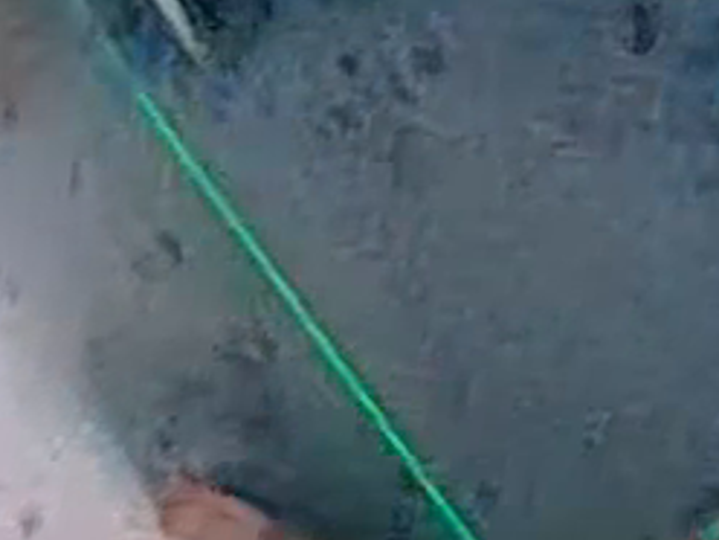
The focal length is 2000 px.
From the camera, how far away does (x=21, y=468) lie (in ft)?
4.721

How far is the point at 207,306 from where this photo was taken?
4.700 feet

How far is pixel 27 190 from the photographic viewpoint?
1404 mm

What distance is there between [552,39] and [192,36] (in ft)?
0.889

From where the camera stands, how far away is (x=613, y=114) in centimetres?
150.4

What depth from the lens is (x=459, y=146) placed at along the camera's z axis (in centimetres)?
147.9

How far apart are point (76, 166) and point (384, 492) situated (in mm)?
314

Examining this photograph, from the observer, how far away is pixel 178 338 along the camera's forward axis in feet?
4.693

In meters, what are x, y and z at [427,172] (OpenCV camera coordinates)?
(0.051, -0.072, 1.482)

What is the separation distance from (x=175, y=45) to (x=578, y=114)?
0.306m

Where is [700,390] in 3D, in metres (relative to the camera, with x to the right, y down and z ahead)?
(0.246, 0.087, 1.430)

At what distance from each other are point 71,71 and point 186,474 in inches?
11.52

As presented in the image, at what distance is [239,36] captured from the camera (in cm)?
143.9

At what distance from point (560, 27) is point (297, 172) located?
23.0cm

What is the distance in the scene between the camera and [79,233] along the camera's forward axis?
1427mm

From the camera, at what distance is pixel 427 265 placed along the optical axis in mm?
1458

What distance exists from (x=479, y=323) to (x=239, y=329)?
0.174 meters

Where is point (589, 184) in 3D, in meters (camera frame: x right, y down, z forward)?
(0.172, -0.064, 1.488)
